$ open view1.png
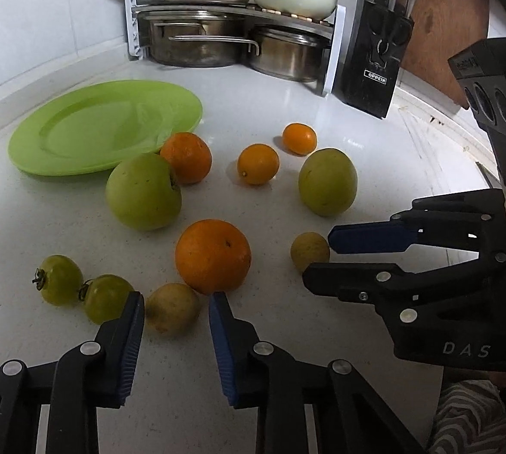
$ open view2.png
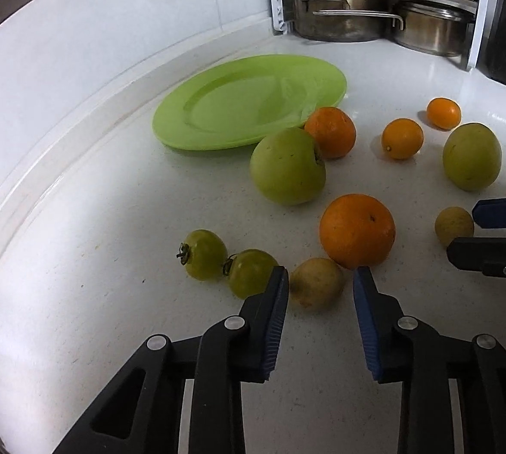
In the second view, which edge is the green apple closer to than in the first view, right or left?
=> Right
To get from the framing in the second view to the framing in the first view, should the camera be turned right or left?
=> Right
